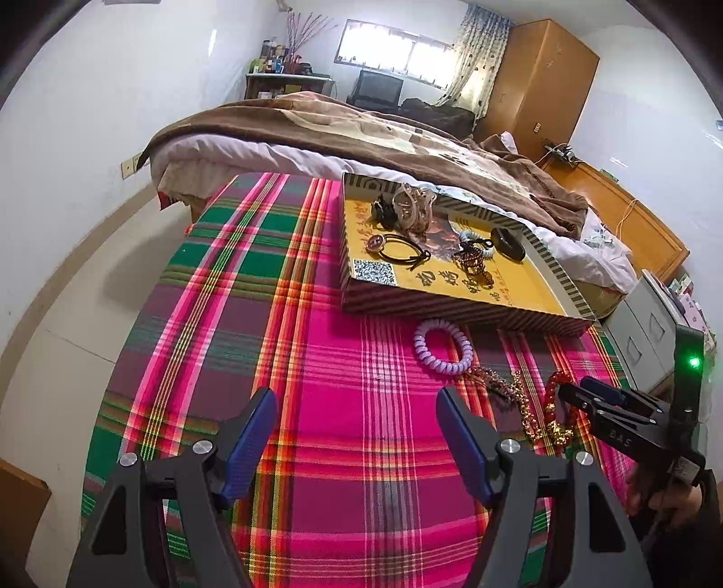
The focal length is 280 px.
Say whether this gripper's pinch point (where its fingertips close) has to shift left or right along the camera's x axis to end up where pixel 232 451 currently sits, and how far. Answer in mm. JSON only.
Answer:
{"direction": "left", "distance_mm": 39}

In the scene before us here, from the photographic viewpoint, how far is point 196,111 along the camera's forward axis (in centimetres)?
121.8

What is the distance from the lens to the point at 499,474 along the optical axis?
65 mm

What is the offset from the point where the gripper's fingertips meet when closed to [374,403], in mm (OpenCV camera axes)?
(10, 21, 42)

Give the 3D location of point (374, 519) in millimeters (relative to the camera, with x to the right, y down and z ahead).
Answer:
(9, 109, 122)

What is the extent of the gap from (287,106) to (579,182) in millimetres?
1911

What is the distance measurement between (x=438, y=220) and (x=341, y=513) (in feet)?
1.221

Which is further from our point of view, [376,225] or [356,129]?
[356,129]

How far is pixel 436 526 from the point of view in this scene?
12.3cm

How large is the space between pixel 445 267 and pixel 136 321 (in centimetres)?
29.9

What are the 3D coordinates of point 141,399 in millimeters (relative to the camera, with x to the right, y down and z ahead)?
(-135, 51, 129)

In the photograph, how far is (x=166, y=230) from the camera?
1.006 meters

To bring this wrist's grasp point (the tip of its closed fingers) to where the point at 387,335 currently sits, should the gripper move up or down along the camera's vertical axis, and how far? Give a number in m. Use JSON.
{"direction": "up", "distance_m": 0.020}

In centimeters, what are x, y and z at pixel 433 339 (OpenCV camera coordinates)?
(6.1, 1.9, 22.1)

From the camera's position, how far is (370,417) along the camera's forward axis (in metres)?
0.165

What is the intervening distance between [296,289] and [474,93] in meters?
2.958

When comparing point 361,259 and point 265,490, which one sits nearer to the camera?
point 265,490

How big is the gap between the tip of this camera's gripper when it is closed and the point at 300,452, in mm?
52

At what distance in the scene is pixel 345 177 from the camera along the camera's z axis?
0.344m

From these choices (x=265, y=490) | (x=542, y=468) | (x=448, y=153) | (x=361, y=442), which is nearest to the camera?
(x=542, y=468)

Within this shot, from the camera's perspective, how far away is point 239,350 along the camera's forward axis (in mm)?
173

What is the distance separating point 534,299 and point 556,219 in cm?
94.4

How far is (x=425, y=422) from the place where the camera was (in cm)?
17.0

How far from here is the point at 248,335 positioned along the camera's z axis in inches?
7.17

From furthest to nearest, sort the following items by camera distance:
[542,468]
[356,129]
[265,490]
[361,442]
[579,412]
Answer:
[356,129]
[579,412]
[361,442]
[265,490]
[542,468]

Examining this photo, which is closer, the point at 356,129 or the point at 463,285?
the point at 463,285

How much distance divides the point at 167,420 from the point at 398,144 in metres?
1.085
